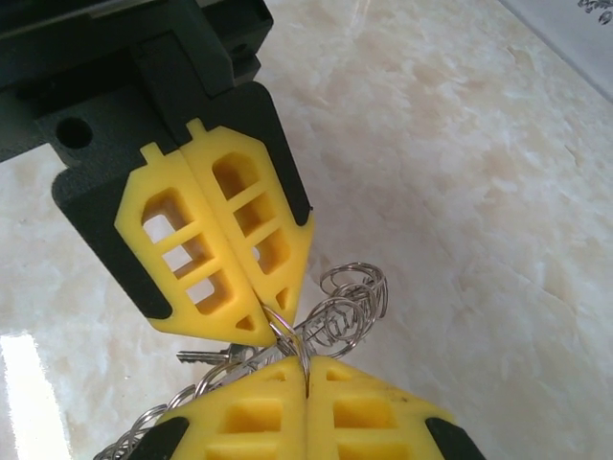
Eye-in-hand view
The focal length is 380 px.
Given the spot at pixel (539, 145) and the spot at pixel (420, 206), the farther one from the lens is the spot at pixel (539, 145).
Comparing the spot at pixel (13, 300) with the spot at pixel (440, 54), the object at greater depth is the spot at pixel (440, 54).
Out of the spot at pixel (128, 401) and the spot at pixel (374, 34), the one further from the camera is the spot at pixel (374, 34).
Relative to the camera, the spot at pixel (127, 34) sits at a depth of 7.4 centimetres.
